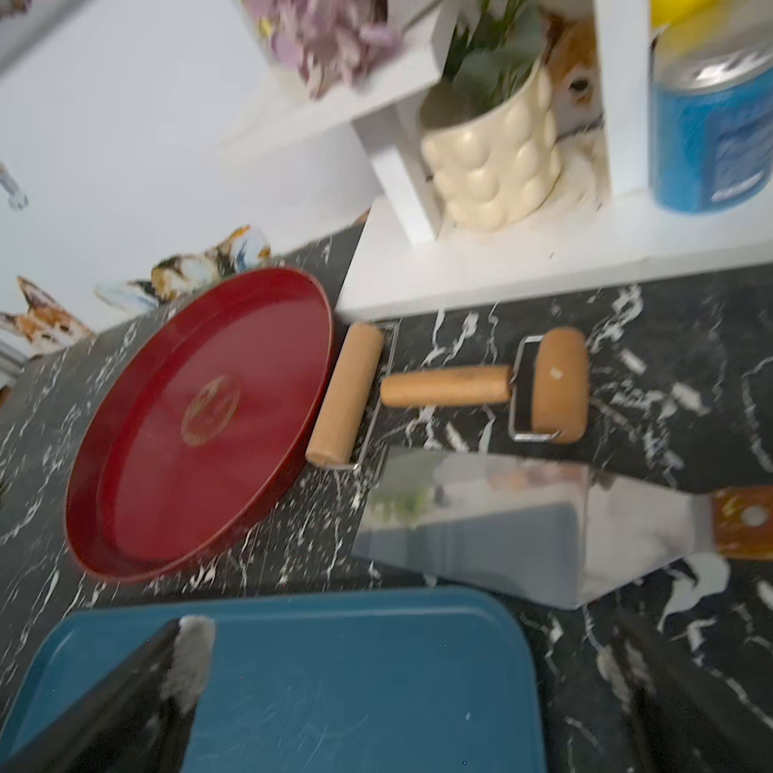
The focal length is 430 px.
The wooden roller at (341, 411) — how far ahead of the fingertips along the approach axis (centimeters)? 21.3 centimeters
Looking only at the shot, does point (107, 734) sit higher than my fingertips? No
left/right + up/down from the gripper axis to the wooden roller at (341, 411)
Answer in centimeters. 4.9 centimeters left, then 6.5 centimeters down
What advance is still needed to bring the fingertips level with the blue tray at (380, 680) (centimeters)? 7.7 centimeters
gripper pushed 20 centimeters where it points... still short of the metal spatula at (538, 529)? No
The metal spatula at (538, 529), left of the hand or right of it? Right
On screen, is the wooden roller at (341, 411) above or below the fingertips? Above
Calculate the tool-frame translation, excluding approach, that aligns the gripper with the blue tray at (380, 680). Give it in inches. 0.6 inches left, then 5.5 inches down
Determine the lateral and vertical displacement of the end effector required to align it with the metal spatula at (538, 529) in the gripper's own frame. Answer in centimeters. 7.0 centimeters right, then 7.9 centimeters down
